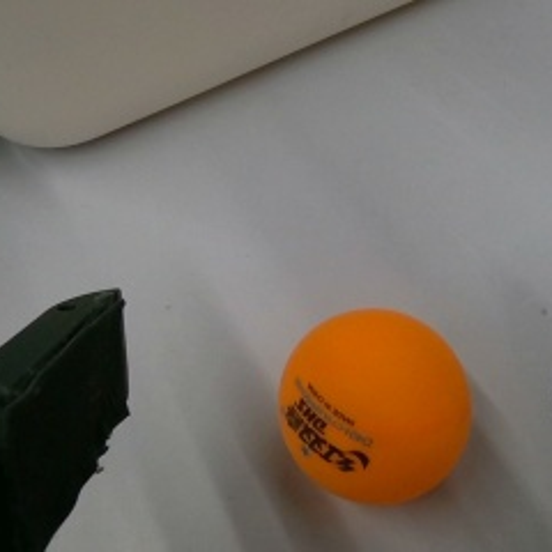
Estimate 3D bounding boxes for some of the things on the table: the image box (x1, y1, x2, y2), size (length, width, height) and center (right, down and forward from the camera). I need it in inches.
1. orange ping pong ball: [278, 308, 471, 504], [1.4, 1.4, 1.5], [0.8, 1.2, 4.2] in

